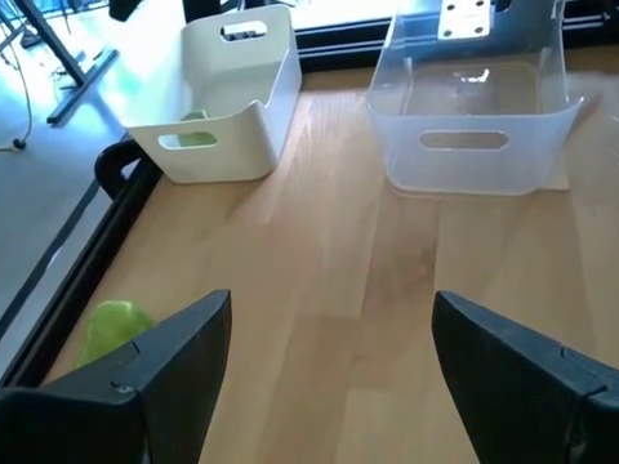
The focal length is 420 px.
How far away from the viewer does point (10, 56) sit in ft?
10.445

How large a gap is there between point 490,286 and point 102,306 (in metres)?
0.274

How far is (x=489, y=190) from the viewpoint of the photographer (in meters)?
0.325

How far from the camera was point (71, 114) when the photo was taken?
240.3cm

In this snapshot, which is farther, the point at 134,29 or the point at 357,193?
the point at 134,29

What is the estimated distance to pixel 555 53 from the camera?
1.171 ft

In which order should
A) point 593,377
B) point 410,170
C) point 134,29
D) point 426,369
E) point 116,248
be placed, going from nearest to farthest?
point 593,377
point 426,369
point 410,170
point 116,248
point 134,29

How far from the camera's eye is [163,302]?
0.342 metres

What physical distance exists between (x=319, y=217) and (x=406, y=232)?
7.5 centimetres

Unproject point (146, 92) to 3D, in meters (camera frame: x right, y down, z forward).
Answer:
(-0.165, -0.141, 0.415)

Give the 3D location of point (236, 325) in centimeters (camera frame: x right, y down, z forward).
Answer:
(-5.5, 7.0, 31.3)

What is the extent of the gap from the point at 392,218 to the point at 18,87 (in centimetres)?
339.3

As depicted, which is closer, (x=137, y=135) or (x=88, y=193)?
(x=137, y=135)

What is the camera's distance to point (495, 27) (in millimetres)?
417

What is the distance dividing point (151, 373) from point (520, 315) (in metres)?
0.261

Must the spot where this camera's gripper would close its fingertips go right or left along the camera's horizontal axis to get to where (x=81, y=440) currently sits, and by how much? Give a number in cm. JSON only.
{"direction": "left", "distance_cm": 3.4}

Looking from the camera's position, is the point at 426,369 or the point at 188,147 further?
the point at 188,147

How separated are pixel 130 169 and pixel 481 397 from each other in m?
0.432

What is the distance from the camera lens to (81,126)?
2292mm

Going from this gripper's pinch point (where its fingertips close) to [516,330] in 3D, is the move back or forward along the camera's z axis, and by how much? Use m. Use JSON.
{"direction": "back", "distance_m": 0.030}

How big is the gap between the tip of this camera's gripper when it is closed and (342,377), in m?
0.178

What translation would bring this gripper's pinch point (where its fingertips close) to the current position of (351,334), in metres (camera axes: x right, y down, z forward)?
(0.022, 0.050, 0.178)

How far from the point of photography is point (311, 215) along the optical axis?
1.187ft

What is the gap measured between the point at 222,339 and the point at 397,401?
19.3 centimetres

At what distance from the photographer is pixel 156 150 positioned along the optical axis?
390mm

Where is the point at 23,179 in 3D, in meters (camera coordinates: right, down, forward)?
(-1.466, -0.268, 2.086)

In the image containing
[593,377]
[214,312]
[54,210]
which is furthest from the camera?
[54,210]
